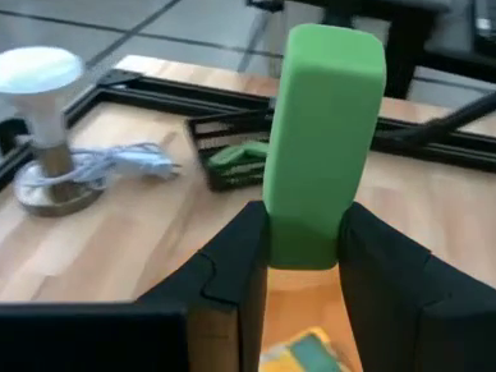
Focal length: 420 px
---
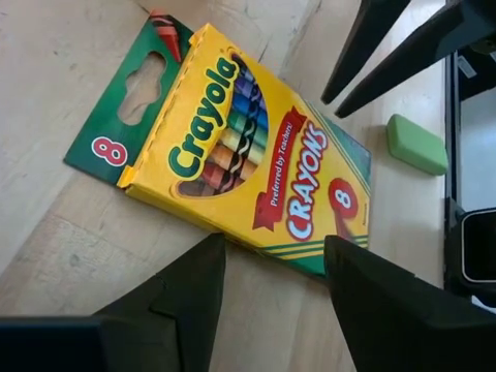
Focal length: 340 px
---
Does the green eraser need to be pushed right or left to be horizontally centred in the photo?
left
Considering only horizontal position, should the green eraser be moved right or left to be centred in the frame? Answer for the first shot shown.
left
